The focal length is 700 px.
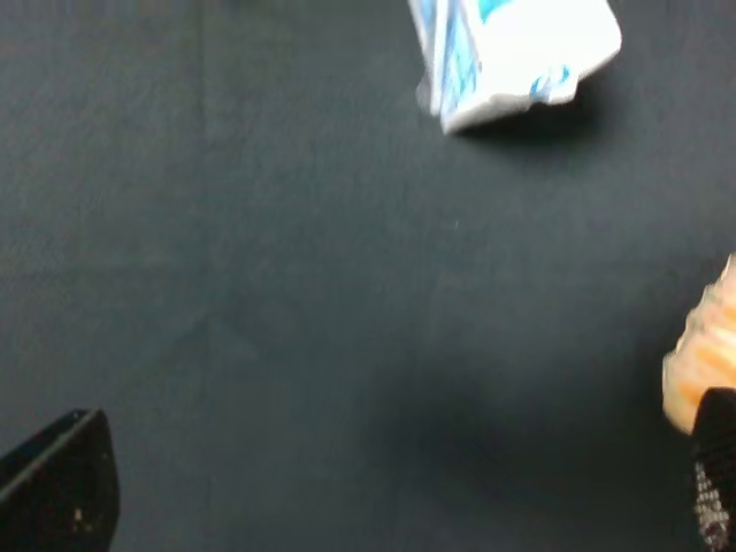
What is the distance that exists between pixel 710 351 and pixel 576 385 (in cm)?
6.0

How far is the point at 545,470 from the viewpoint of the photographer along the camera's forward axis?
1.105ft

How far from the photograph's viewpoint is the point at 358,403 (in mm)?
328

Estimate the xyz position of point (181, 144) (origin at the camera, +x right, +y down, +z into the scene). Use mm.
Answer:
(-82, -57, 311)

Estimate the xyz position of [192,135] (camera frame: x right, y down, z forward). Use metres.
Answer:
(-0.077, -0.061, 0.311)

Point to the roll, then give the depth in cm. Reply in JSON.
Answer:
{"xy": [703, 361], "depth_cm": 30.6}

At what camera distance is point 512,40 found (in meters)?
0.22

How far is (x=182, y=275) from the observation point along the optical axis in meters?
0.32

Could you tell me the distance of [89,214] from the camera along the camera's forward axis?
0.31 meters

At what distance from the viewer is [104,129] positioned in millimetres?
308

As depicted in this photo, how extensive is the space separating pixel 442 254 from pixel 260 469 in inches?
5.18

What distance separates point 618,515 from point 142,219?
26.4 cm

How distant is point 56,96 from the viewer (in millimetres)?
306

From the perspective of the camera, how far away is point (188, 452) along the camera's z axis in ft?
1.07

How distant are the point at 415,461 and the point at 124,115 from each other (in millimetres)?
206

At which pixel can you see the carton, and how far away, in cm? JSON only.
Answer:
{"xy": [516, 52], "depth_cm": 21.8}
